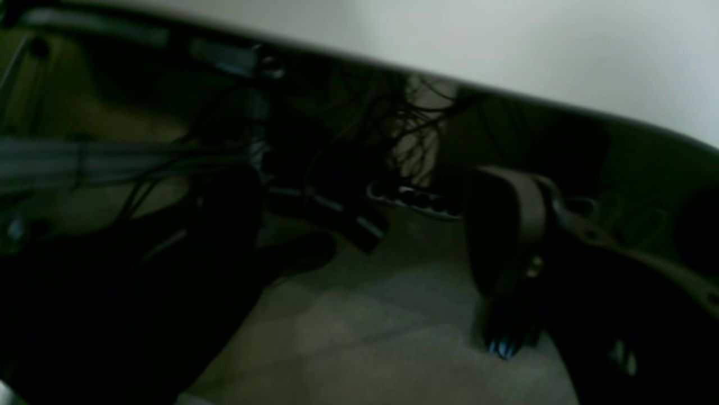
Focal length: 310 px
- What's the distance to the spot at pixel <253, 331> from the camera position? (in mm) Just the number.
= 1100
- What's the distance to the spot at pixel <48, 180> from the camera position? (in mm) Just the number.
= 372
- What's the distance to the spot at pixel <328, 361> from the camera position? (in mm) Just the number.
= 1064
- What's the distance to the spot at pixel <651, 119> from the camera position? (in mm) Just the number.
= 127
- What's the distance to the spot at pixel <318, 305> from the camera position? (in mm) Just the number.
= 1041
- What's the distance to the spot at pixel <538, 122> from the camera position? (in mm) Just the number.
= 763
